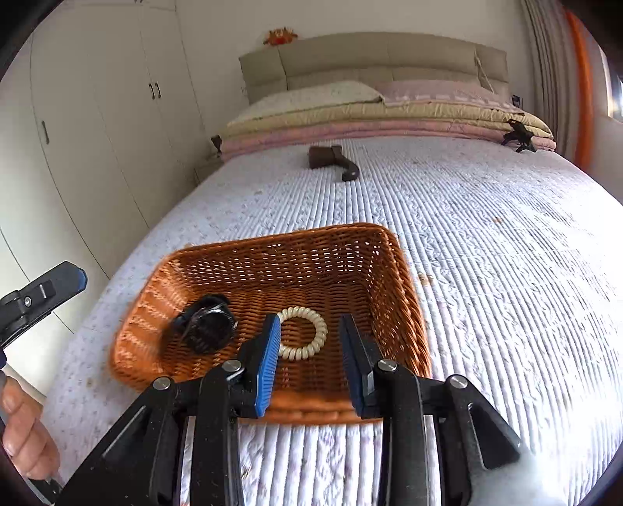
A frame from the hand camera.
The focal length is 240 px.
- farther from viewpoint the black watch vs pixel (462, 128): Pixel (462, 128)
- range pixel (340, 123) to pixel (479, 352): 0.949 m
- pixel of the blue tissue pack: Not found
